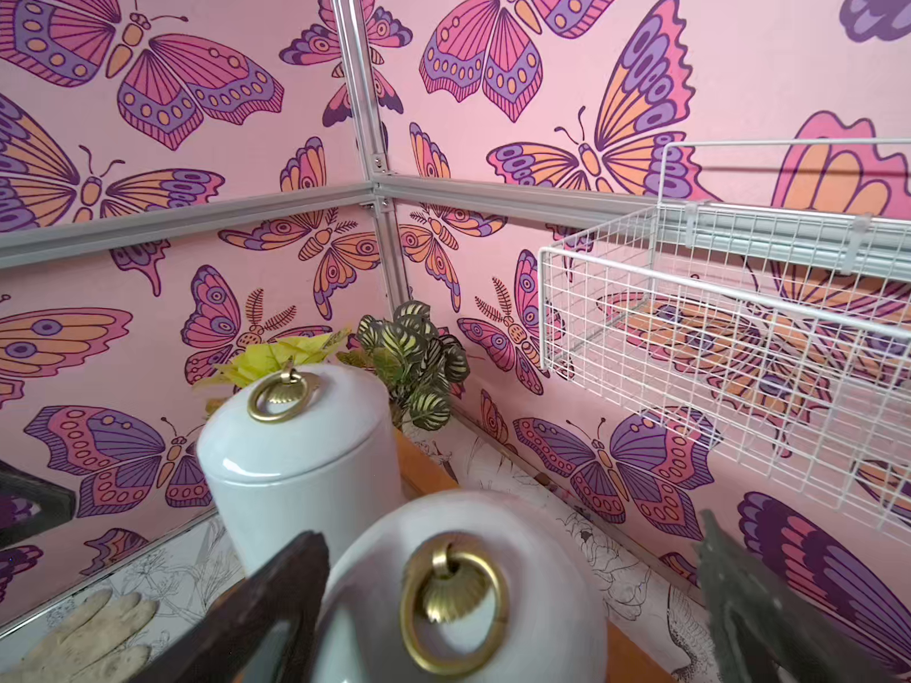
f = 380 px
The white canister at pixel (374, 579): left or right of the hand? left
